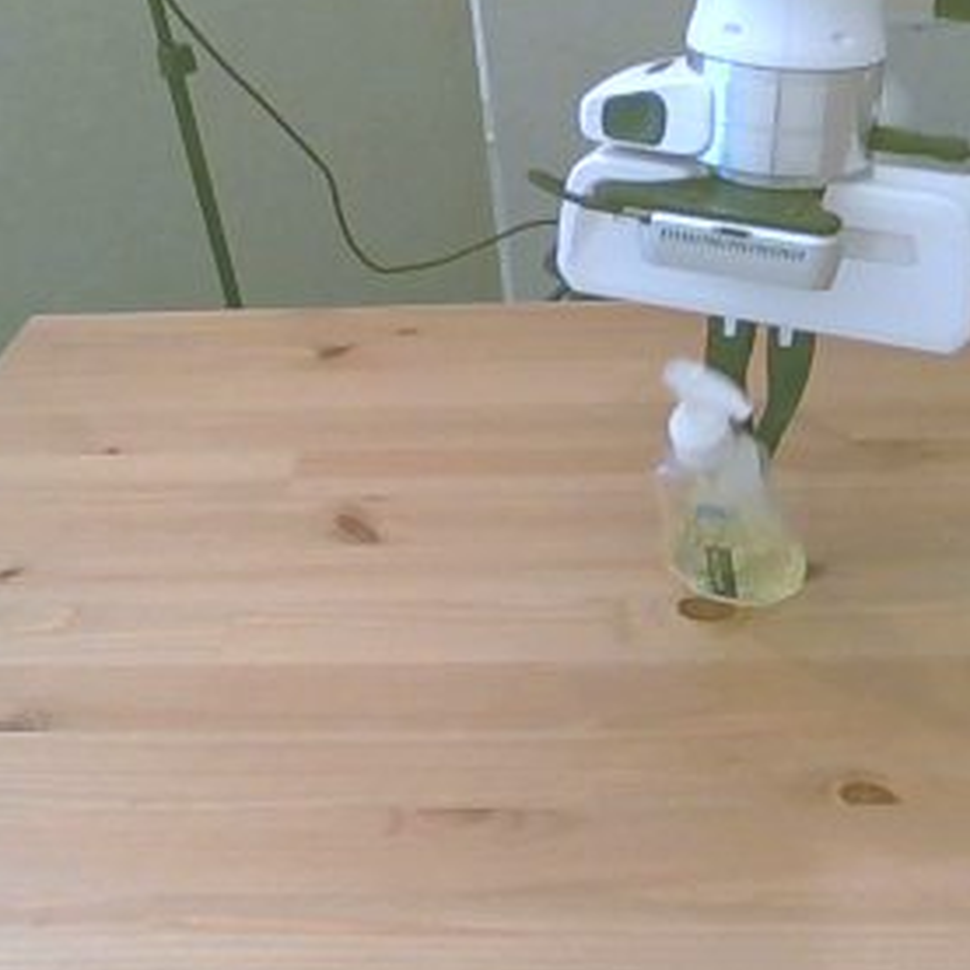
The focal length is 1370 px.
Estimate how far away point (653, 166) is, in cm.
61.3
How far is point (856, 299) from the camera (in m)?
0.617
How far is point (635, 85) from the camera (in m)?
0.606
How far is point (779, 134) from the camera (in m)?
0.573
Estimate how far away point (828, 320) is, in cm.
62.6
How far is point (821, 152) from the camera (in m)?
0.579
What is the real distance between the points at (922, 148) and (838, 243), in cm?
5.5
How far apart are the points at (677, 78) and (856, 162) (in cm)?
8.5
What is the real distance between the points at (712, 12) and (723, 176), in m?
0.072
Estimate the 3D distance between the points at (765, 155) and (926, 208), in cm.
7.4
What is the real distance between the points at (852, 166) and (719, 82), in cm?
6.9
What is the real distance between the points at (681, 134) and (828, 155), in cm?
6.4
